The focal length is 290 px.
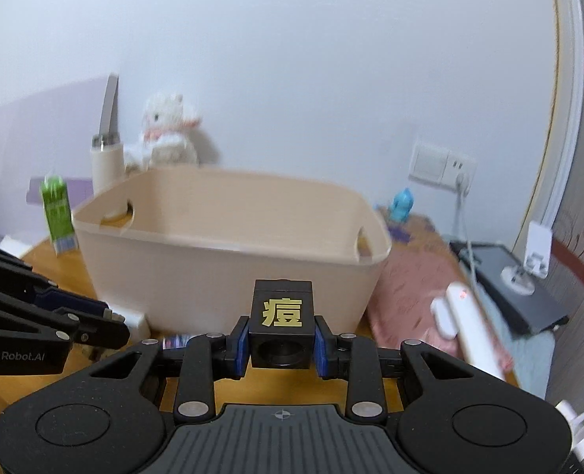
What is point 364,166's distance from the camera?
66.2 cm

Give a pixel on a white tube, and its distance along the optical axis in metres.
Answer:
[469, 326], 0.220 metres

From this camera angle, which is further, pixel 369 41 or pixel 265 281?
pixel 369 41

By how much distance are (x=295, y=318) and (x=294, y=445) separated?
0.258 feet

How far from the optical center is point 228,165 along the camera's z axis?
70.1 centimetres

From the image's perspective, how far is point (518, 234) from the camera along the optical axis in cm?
66.6

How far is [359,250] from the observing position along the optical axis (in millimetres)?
329

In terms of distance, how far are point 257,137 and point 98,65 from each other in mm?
536

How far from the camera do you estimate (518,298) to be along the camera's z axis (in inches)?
18.27

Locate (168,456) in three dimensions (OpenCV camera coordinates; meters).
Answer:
(-0.022, 0.039, 0.038)

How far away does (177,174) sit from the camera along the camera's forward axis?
1.228 feet

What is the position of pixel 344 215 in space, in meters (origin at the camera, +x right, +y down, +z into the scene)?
(0.068, -0.029, 0.375)

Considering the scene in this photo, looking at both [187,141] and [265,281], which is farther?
[187,141]

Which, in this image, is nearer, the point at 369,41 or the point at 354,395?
the point at 354,395

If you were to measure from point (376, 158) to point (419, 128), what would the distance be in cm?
12.8

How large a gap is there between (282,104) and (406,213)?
14.53 inches

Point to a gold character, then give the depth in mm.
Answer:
(282, 321), 121 mm

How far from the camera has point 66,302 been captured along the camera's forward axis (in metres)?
0.158

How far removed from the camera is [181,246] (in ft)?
0.641
